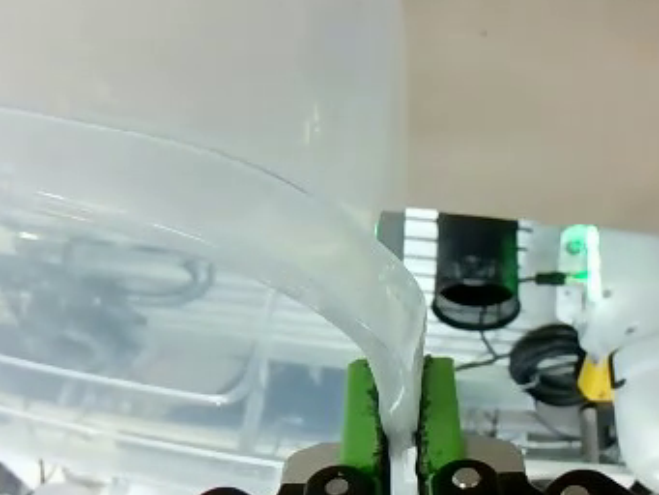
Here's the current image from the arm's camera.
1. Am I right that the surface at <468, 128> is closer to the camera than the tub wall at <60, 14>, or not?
no
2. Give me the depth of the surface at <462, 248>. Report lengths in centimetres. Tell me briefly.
The depth of the surface at <462, 248> is 61.9 centimetres.
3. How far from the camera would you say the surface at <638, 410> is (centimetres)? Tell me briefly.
The depth of the surface at <638, 410> is 48.6 centimetres.
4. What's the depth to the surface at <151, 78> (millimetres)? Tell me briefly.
In camera coordinates, the surface at <151, 78> has a depth of 311 millimetres.
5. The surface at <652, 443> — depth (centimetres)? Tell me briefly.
The surface at <652, 443> has a depth from the camera of 47.1 centimetres.
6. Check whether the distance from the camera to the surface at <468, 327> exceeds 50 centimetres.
yes
